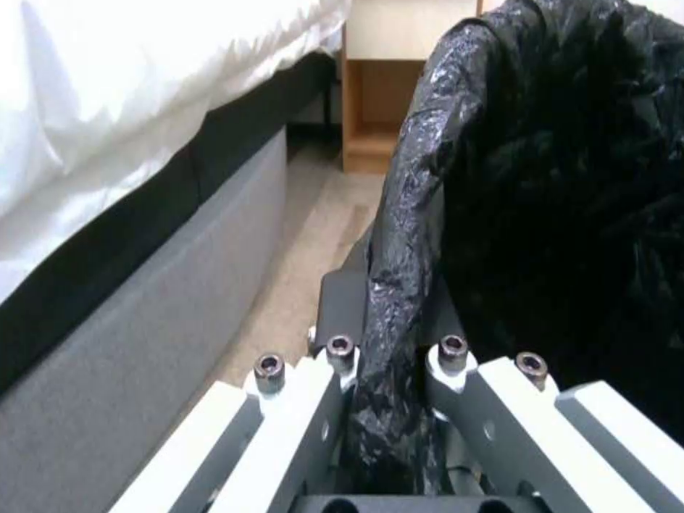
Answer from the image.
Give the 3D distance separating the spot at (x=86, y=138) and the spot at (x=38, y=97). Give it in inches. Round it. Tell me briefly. About 2 inches apart.
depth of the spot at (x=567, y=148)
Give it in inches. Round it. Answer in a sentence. I'd estimate 7 inches.
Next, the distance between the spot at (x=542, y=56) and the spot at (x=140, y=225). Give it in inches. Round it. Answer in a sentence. That's roughly 17 inches.
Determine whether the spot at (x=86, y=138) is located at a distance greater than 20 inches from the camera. nope
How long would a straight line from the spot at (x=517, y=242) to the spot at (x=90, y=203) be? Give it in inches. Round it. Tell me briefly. approx 13 inches
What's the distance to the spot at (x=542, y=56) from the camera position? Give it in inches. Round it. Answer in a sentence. It's about 6 inches away.
